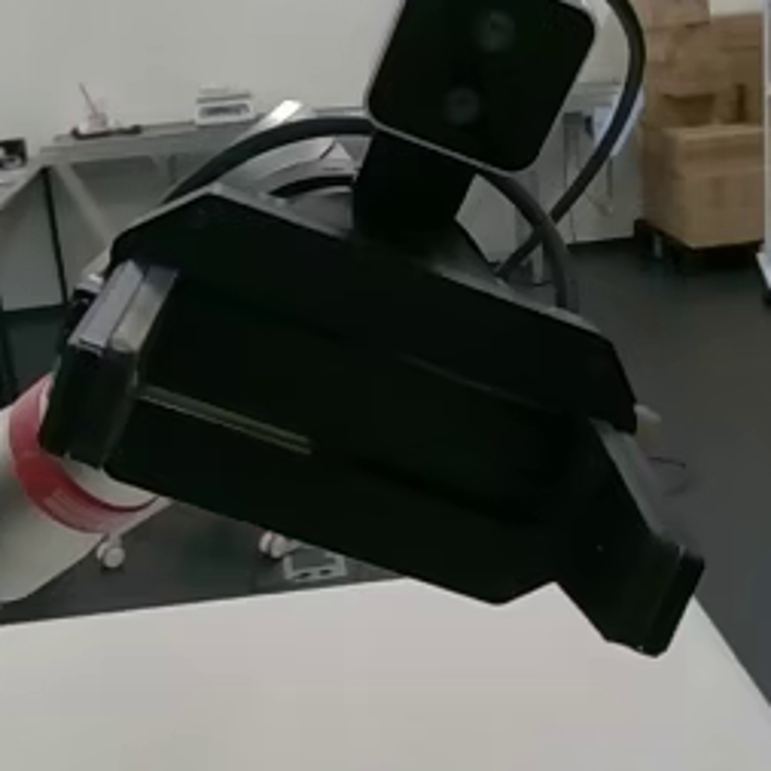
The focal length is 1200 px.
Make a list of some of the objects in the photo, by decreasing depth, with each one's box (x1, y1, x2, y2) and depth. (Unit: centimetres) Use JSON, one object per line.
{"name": "brown cardboard box", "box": [643, 91, 722, 128], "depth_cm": 515.2}
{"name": "brown cardboard box", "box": [646, 21, 725, 94], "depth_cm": 508.6}

